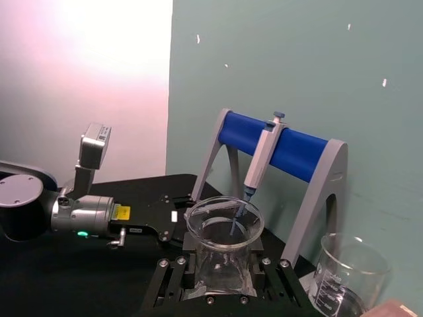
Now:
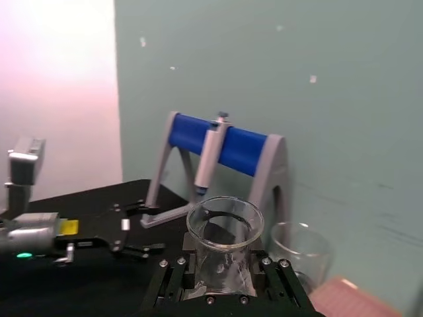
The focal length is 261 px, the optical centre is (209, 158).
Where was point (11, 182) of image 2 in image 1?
[79, 165]
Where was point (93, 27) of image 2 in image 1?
[152, 24]
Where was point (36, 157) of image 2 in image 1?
[104, 143]
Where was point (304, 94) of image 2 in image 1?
[371, 99]
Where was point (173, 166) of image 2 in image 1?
[218, 164]
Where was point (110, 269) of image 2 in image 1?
[154, 257]
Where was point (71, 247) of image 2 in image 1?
[123, 232]
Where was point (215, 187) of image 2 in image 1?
[263, 189]
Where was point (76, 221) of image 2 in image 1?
[129, 208]
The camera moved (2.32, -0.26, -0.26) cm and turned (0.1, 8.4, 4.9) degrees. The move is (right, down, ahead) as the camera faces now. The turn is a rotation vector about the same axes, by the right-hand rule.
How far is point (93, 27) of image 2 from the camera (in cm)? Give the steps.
Match in image 1: (152, 24)
Lens distortion: small
Corrected for the turn = (152, 24) rotated by (-0.1, -8.4, -4.9) degrees = (98, 25)
Shift in x = 98 - 93 = 5 px, too small to triangulate
Estimated depth: about 92.6 cm
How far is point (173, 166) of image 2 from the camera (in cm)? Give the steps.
Match in image 1: (218, 164)
Lens distortion: small
Corrected for the turn = (218, 164) rotated by (-0.1, -8.4, -4.9) degrees = (180, 165)
Shift in x = 180 - 173 = 7 px, too small to triangulate
Estimated depth: about 80.8 cm
